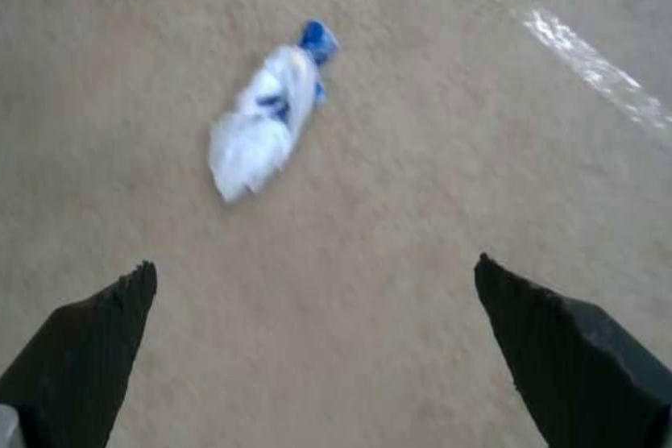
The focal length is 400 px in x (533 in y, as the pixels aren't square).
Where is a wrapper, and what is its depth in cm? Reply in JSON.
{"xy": [265, 123], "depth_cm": 39.3}
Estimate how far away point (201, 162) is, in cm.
41.5
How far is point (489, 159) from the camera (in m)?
0.456
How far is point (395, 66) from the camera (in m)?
0.468
